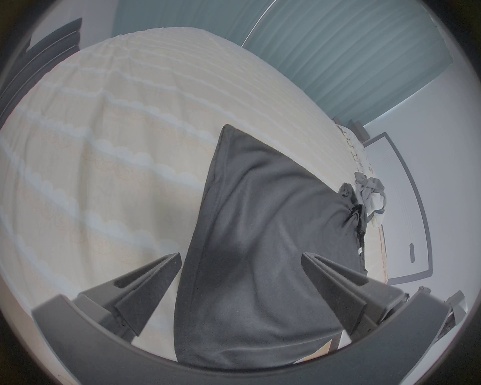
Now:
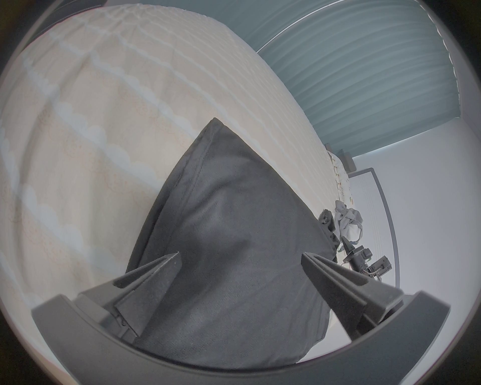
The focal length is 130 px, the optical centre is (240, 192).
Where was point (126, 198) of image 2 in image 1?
[181, 200]
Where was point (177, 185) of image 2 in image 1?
[215, 184]
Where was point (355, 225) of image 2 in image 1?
[378, 194]
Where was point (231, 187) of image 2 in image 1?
[255, 177]
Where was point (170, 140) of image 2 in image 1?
[200, 151]
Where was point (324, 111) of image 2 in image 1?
[324, 85]
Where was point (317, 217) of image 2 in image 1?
[337, 191]
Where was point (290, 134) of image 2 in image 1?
[295, 119]
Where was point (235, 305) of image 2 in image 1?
[276, 272]
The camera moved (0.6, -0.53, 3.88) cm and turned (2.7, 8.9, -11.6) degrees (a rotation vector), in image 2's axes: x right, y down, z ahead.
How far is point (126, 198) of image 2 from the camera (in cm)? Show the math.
Match in image 1: (181, 200)
Lens distortion: too large to triangulate
Depth by eye: about 8.3 cm
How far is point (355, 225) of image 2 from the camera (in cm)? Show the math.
Match in image 1: (378, 194)
Lens distortion: too large to triangulate
Depth by eye: about 50.7 cm
